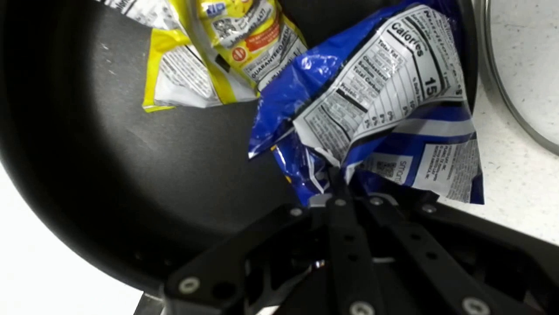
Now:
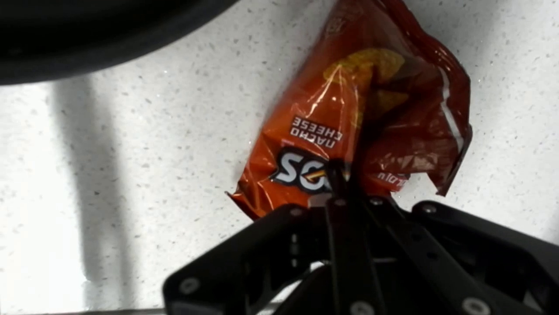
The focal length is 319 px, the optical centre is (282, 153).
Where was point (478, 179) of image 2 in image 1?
out of view
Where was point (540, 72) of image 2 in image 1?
out of view
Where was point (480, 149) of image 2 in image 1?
out of view
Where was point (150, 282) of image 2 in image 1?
out of view
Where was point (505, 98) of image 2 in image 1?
out of view
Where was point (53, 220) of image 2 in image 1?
out of view
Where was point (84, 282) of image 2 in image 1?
out of view
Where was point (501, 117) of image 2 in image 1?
out of view
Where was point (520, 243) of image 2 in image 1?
on the gripper
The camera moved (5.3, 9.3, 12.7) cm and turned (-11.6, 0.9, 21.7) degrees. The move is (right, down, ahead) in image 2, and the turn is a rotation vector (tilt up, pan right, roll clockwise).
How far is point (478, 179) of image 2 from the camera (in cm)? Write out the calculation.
Same point in image 1: out of view, so can't triangulate
Depth ≈ 24.7 cm
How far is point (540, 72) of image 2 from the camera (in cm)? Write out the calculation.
Same point in image 1: out of view, so can't triangulate
Depth ≈ 22.2 cm
